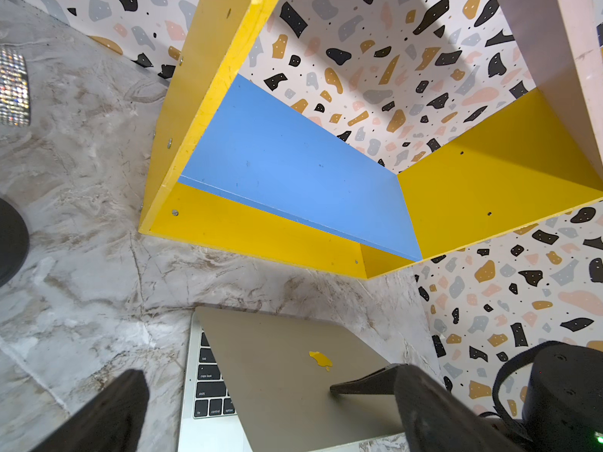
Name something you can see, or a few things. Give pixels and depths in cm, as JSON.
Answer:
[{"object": "laptop lid", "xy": [287, 377], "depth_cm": 27.1}]

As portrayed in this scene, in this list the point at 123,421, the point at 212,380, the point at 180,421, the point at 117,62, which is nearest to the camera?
the point at 123,421

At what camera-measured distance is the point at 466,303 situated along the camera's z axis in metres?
0.772

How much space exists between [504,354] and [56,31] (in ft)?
3.582

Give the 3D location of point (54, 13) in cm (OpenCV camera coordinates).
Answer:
(-38.4, -31.0, 36.8)

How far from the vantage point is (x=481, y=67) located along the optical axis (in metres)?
0.574

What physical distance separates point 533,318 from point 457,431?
2.652ft

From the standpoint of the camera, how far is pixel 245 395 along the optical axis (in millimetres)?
216

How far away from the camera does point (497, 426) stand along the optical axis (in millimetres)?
228

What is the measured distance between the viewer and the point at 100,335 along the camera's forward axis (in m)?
0.259

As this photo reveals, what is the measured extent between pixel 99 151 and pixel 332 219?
1.131 feet

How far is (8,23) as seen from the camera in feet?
1.044

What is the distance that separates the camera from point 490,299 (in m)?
0.740

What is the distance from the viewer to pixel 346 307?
1.820ft

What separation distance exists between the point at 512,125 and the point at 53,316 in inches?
27.71

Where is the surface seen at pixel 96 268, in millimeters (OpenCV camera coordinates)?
(-246, 48, 281)

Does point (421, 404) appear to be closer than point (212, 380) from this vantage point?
Yes

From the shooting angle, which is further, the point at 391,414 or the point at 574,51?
the point at 391,414
